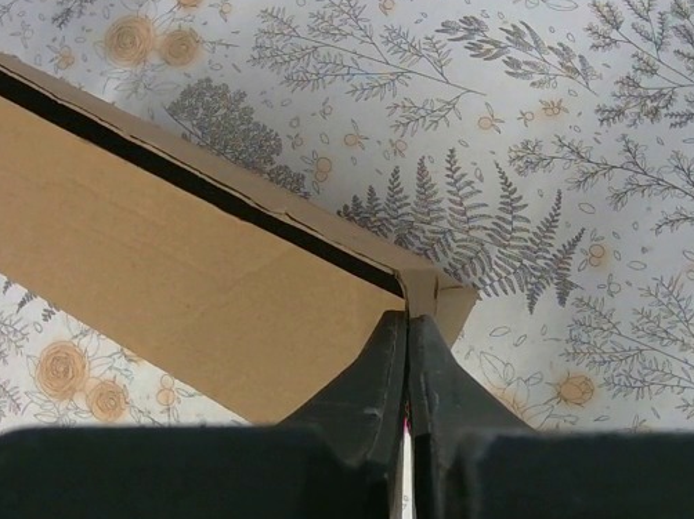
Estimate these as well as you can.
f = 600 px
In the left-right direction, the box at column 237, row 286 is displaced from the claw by 0.056 meters left.
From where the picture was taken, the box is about 0.195 meters away.
